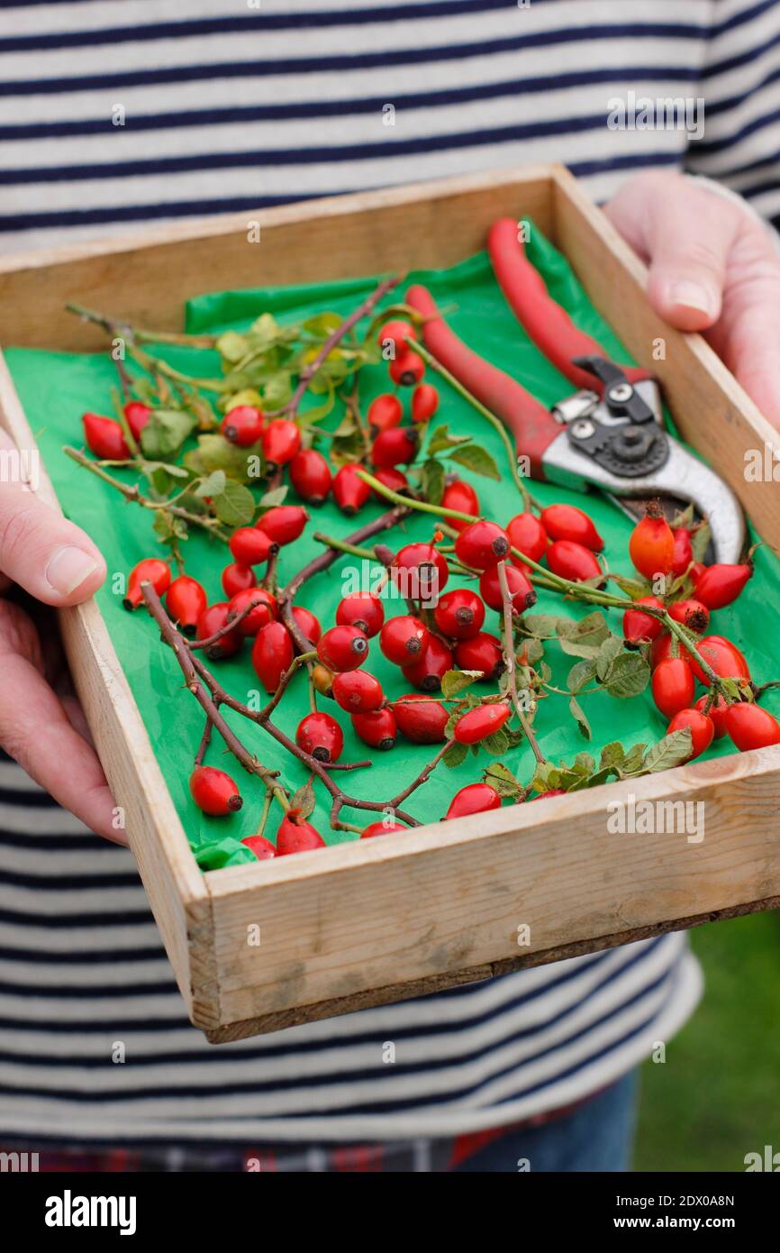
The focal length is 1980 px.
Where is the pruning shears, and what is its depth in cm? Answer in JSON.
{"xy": [593, 414], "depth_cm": 87.4}
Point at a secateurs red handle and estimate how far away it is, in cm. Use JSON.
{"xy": [488, 385], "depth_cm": 90.1}
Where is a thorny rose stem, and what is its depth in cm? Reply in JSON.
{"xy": [512, 662], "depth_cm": 74.8}
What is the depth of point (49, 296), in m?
0.92
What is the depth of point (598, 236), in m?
0.93
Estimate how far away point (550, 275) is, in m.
0.96
